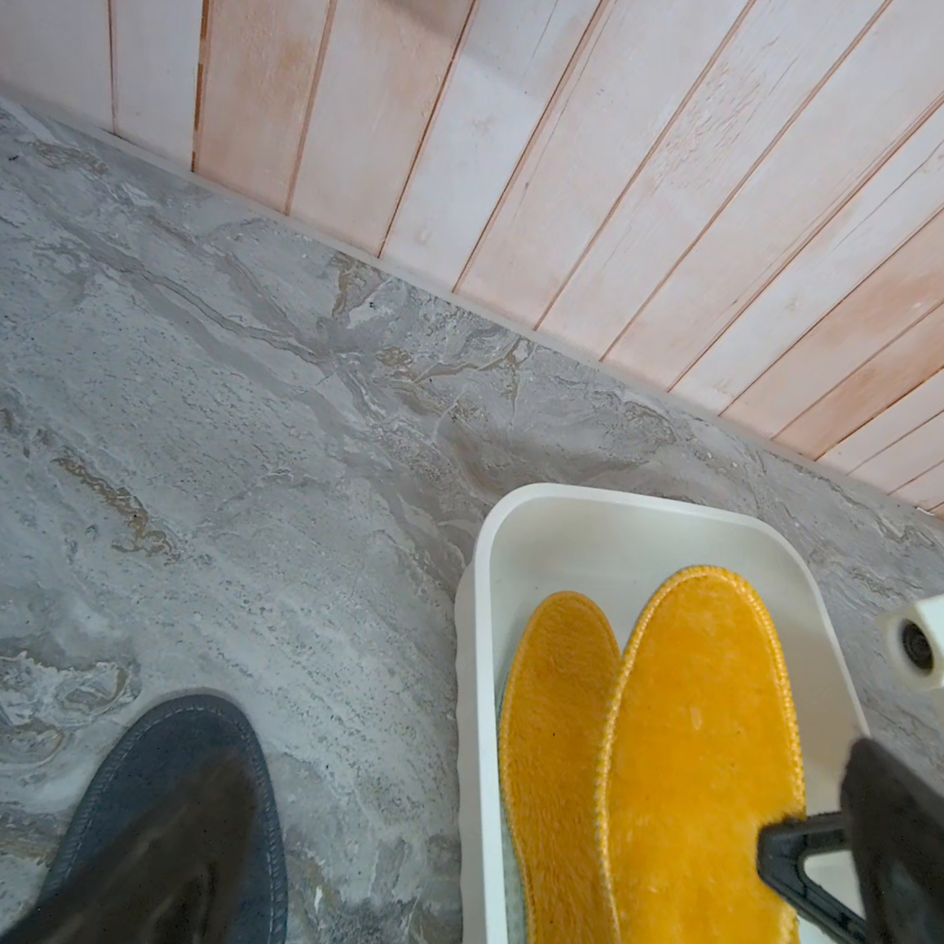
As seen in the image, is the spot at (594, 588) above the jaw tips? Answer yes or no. Yes.
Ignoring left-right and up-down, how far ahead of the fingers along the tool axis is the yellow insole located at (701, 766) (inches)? ~3.0 in.
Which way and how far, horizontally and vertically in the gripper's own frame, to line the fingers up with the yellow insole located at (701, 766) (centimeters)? Right 5.5 cm / down 10.7 cm.
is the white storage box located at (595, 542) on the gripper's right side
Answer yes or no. Yes.
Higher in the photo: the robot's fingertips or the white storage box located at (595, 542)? The white storage box located at (595, 542).
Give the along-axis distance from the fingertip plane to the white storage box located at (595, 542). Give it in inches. ~9.1 in.
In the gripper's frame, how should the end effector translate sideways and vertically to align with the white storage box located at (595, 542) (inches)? Right 1.1 in / down 5.1 in.
